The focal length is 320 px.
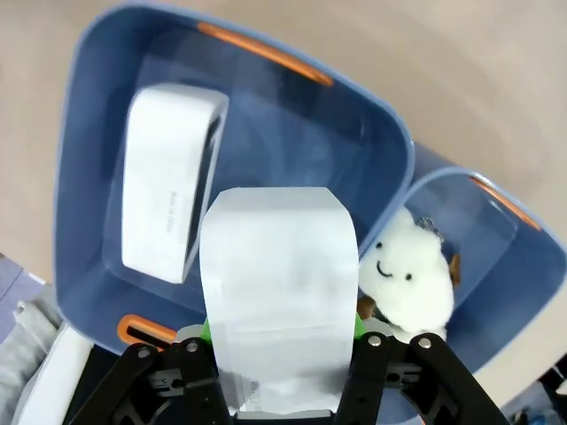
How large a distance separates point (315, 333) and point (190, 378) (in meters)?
0.043

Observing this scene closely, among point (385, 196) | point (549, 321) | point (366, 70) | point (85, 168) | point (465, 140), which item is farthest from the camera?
point (549, 321)

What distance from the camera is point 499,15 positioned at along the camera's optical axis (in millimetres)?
189

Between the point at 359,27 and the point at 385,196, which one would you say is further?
the point at 359,27

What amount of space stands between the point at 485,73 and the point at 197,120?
0.779ft

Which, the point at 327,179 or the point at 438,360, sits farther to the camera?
the point at 327,179

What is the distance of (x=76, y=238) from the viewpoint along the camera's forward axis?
0.231m

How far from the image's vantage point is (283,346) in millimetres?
100

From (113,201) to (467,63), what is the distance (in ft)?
1.117

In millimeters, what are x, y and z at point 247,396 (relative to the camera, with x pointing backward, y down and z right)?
(-104, 65, -13)

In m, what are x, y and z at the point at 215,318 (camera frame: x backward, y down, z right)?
(-0.098, 0.032, -0.022)

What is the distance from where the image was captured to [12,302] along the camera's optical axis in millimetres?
1535

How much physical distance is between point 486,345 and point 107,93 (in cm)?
39.8

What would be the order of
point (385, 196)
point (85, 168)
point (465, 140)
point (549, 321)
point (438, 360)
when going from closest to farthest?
point (438, 360) → point (385, 196) → point (85, 168) → point (465, 140) → point (549, 321)

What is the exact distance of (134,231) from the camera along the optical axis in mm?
201

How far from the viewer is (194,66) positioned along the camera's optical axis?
0.223 metres

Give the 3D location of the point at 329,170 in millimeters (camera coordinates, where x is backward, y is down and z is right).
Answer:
(-259, -38, 37)

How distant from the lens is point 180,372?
3.90 inches

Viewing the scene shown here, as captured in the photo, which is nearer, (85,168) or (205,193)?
(85,168)

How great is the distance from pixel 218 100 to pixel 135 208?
0.286 feet

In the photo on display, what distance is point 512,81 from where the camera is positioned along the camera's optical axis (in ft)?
0.712

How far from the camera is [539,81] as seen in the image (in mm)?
212

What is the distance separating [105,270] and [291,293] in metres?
0.281
